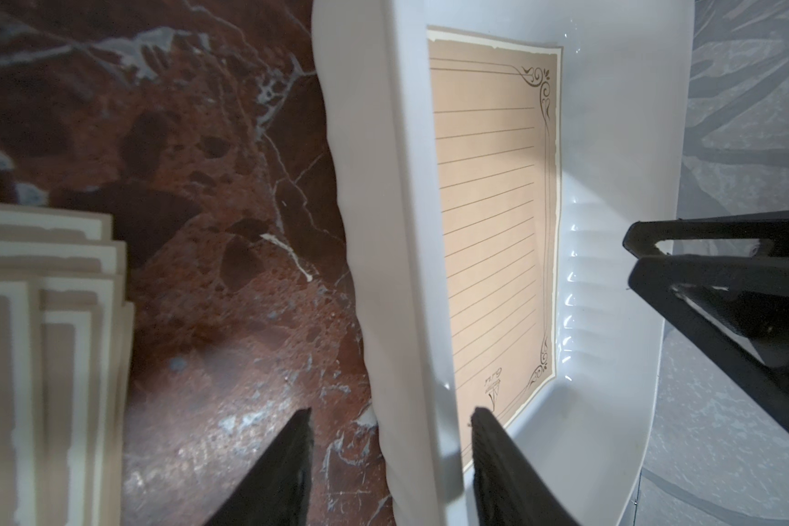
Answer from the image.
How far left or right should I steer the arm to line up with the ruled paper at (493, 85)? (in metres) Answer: right by 0.059 m
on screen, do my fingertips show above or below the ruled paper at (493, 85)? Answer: below
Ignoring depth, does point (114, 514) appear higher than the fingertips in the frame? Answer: no
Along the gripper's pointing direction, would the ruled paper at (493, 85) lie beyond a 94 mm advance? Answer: yes
